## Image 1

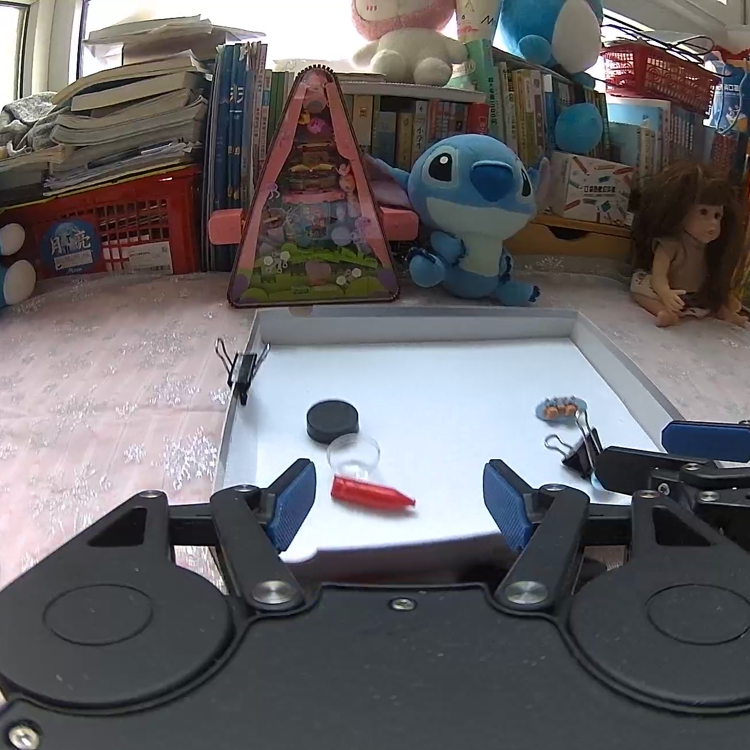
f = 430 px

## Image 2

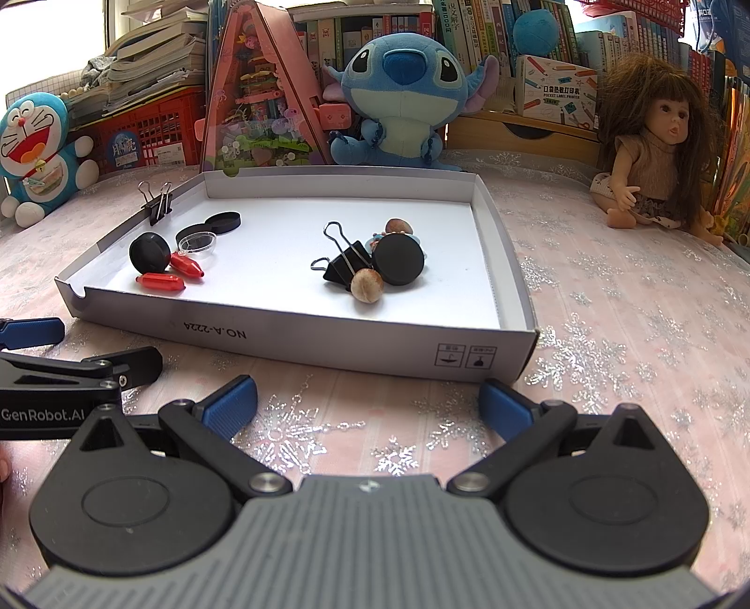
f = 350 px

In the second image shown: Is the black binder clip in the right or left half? left
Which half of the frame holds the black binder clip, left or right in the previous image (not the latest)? right
